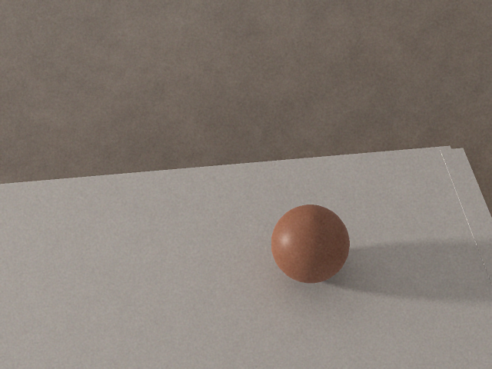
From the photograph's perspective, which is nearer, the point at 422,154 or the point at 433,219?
the point at 433,219

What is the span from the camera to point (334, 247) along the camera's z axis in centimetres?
44.8

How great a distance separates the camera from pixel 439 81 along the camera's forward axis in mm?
1148

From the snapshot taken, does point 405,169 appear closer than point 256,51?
Yes

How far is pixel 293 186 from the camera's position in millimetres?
526

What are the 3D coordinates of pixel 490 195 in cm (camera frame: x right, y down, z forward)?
(39.4, 1.8, 137.9)

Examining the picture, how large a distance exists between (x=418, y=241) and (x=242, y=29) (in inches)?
20.89

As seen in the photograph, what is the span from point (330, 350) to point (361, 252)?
6.9 centimetres

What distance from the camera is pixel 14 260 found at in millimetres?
488

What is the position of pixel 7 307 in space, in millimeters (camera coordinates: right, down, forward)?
(-130, 67, 466)

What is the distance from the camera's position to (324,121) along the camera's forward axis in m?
1.123

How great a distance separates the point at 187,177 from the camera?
20.97 inches

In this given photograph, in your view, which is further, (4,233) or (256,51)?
(256,51)

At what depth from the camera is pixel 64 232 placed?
503 mm

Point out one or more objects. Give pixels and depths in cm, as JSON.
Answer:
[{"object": "ball", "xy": [310, 244], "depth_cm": 44.5}]

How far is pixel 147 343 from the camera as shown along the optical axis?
44.9 cm

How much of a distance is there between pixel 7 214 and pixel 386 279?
227 mm

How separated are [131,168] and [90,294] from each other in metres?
0.596
